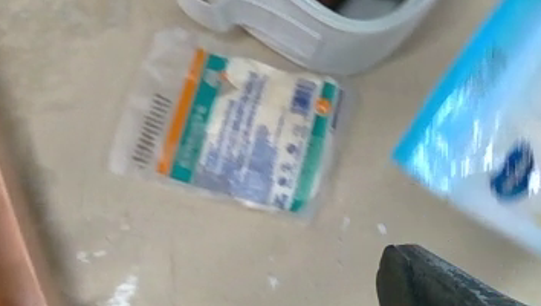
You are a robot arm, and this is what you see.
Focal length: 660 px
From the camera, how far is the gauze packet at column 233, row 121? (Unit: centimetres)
38.8 centimetres.

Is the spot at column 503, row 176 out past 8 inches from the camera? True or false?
True.

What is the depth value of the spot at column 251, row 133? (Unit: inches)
15.2 inches.

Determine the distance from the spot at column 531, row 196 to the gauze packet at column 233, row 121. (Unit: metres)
0.178 metres.

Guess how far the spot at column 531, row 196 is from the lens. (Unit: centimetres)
26.7 centimetres.

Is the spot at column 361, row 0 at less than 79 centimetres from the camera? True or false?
True.

